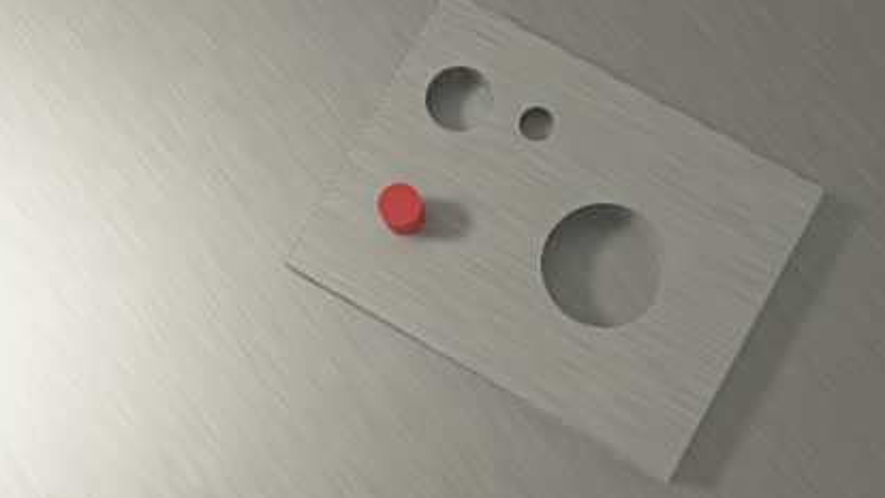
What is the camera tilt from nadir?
11°
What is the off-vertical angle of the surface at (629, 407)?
90°
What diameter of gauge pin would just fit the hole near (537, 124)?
10 millimeters
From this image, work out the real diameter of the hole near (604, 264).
35 millimeters
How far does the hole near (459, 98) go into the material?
13 millimeters
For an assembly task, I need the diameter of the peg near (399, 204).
12 millimeters
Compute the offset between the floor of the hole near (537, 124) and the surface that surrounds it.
10 millimeters
